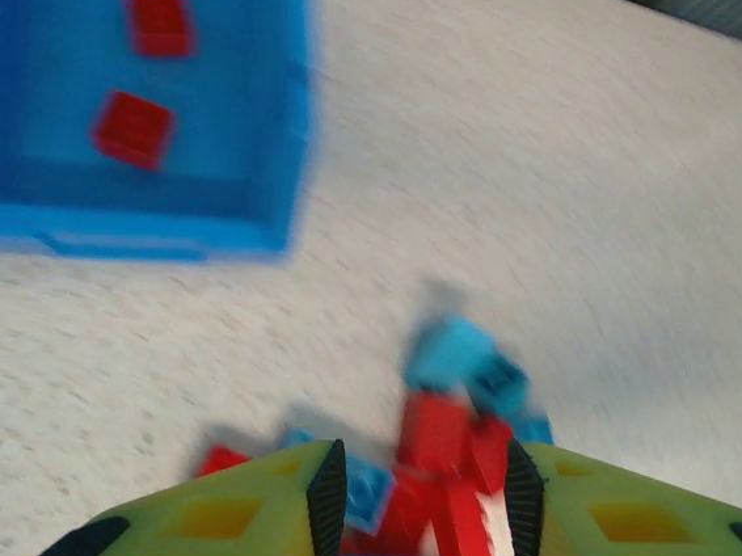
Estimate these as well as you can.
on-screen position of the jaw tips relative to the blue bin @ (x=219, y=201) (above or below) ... below
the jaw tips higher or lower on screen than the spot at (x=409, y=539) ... higher
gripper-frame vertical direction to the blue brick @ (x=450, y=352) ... down
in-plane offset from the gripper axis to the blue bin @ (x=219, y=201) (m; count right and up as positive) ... (-0.126, -0.025)
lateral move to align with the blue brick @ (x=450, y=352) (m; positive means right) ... 0.014
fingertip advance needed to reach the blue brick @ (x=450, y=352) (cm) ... 18.8
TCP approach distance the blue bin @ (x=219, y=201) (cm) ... 22.6
